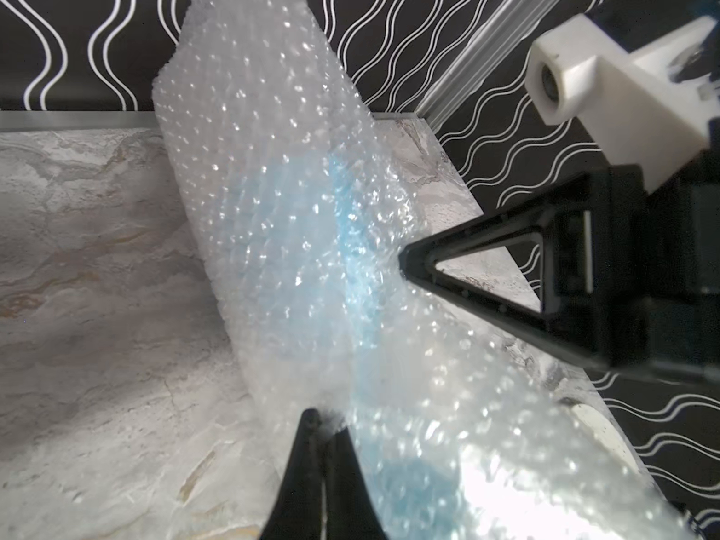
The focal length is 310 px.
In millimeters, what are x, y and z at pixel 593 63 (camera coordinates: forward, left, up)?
(137, -96, 80)

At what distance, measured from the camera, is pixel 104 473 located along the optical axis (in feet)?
0.432

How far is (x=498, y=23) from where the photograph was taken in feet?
1.286

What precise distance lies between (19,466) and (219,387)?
8.4 centimetres

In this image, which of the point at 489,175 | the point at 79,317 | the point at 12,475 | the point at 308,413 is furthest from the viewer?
the point at 489,175

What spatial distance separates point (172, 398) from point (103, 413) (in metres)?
0.030

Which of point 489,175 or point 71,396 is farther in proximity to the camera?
point 489,175

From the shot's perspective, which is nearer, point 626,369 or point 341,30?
point 626,369

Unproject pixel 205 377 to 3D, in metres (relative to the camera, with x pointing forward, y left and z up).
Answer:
(0.169, 0.089, -0.057)

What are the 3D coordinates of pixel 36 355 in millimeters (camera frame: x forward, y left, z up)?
(131, 153, -38)

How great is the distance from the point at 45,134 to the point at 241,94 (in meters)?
0.149

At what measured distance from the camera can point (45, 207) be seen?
153 millimetres

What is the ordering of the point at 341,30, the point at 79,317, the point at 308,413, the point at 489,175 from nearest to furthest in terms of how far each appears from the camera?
the point at 308,413 < the point at 79,317 < the point at 341,30 < the point at 489,175

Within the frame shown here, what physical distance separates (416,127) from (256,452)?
39.9 cm

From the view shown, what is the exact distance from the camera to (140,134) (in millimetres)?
199

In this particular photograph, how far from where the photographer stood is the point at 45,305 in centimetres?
13.9

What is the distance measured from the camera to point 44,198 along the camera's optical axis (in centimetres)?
15.4

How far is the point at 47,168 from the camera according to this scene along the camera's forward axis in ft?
0.522

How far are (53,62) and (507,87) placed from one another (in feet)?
1.564

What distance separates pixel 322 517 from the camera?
0.068 metres

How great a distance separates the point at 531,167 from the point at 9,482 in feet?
1.749

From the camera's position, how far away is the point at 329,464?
0.241 feet

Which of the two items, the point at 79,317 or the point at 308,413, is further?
the point at 79,317
